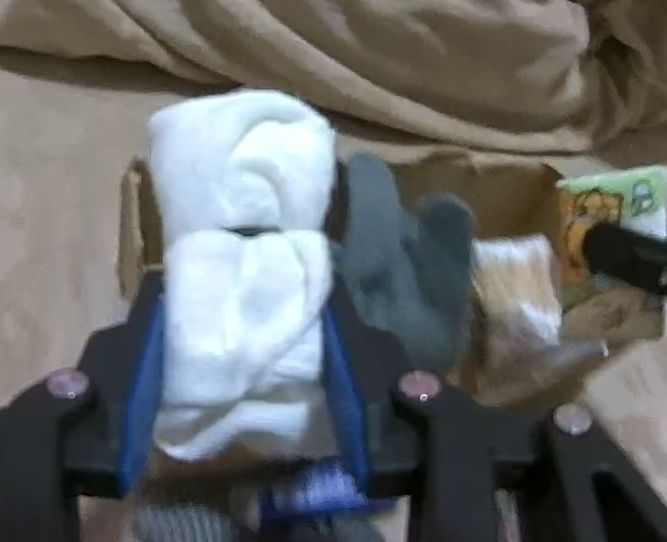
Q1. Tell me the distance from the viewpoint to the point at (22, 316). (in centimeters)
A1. 20.7

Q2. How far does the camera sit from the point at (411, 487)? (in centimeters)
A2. 7.8

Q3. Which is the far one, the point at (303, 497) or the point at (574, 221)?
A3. point at (574, 221)

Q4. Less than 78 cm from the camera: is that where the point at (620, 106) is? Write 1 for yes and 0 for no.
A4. 1

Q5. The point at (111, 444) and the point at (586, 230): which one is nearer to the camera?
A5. point at (111, 444)

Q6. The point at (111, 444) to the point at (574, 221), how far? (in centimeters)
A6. 18.1

